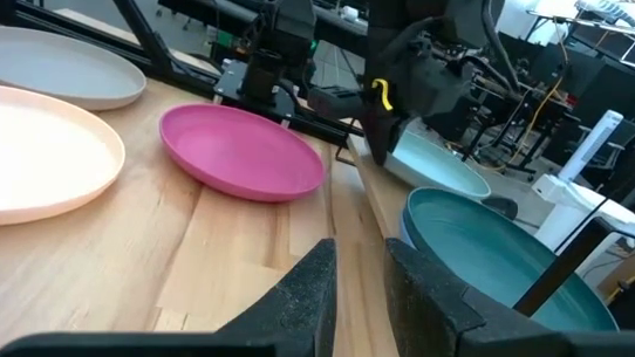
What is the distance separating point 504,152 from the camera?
12.065 ft

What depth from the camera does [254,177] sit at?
0.442 meters

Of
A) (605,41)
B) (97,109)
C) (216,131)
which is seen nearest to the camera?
(97,109)

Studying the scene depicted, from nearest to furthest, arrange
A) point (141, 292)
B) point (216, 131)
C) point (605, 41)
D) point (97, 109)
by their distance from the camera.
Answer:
point (141, 292)
point (97, 109)
point (216, 131)
point (605, 41)

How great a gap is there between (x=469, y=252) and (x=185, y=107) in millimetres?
369

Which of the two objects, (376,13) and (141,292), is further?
(376,13)

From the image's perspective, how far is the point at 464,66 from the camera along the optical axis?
0.360m

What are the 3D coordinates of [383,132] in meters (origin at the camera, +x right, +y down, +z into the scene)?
(0.074, -0.051, 0.425)

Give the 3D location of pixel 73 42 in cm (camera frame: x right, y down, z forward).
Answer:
(-33.2, -18.5, 52.9)

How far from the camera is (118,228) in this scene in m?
0.301

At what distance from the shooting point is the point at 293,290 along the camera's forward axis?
7.2 cm

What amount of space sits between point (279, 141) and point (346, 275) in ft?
0.792

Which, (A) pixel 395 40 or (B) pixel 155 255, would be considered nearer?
(B) pixel 155 255

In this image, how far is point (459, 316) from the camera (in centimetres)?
6.2

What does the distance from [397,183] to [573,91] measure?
4.030 m

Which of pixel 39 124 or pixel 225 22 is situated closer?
pixel 39 124

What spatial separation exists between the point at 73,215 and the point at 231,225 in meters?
0.125

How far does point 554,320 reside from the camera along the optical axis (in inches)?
13.39

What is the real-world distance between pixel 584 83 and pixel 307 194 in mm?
4139

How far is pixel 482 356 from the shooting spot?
5.3cm

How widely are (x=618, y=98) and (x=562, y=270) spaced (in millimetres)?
4431

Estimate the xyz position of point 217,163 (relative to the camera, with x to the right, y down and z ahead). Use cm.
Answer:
(-11.4, -1.7, 43.7)

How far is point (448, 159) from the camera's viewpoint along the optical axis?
52.9 cm
